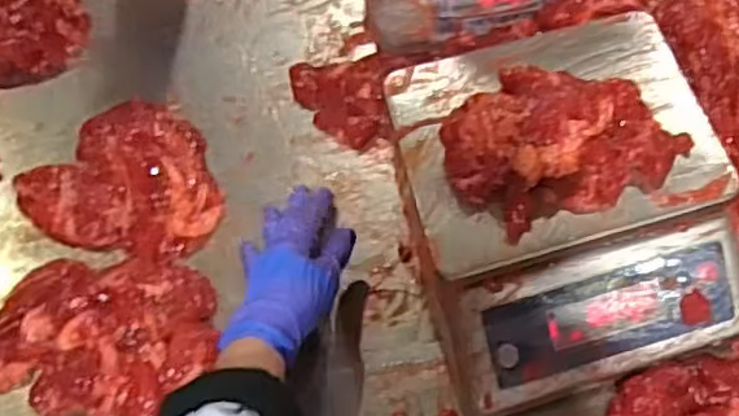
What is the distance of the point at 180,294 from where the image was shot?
2.191ft

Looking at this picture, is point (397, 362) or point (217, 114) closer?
point (397, 362)

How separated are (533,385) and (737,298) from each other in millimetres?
164

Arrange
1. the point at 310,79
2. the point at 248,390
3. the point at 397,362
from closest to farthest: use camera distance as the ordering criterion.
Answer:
the point at 248,390, the point at 397,362, the point at 310,79

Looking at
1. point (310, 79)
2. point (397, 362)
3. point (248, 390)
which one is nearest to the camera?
point (248, 390)

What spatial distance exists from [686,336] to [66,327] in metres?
0.464

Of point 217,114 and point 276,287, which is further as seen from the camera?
point 217,114

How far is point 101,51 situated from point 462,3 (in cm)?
36.4

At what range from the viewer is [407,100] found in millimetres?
583

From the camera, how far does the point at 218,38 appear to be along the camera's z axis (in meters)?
0.812

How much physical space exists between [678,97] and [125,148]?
1.518ft

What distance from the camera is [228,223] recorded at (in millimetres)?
694

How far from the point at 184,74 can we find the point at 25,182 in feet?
0.545

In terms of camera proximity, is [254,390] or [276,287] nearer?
[254,390]

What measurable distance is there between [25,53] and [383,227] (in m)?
0.397

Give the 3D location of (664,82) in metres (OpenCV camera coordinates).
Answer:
(0.224, -0.096, 0.558)

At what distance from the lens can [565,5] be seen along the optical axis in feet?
2.209

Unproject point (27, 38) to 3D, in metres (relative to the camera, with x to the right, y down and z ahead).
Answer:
(-0.314, -0.161, 0.814)

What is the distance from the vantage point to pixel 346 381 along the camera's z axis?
1.990 feet

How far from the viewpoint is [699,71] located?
0.606m

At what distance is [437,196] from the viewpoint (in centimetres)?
54.6

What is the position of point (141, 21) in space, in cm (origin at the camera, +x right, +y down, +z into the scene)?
(-22.0, -18.8, 83.8)

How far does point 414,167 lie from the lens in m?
0.562
